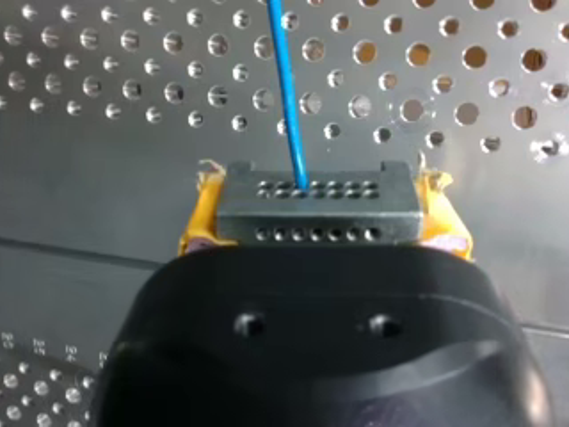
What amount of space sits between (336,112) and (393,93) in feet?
0.076

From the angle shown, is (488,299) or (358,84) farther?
(358,84)

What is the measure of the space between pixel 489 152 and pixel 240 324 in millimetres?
155

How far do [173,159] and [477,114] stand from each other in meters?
0.128

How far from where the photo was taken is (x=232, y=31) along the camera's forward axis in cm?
21.6

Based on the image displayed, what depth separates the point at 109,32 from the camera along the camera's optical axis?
0.232 metres

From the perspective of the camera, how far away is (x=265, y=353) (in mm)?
66

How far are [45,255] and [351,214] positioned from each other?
8.35 inches

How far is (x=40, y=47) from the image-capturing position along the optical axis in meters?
0.243

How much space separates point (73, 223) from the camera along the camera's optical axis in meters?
0.260

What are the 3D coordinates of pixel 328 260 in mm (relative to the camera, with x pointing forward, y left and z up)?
(83, -7, -7)

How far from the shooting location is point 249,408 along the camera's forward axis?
0.062 meters

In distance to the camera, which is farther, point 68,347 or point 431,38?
point 68,347

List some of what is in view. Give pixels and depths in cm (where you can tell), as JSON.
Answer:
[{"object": "blue cable", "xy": [288, 91]}, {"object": "grey connector", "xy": [317, 200], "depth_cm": 10.9}]

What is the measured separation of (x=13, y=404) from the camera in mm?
300

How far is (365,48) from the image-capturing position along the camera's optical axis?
0.203 m

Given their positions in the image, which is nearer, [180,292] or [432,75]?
[180,292]

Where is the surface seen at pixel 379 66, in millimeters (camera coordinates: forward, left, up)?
(202, -36, 56)
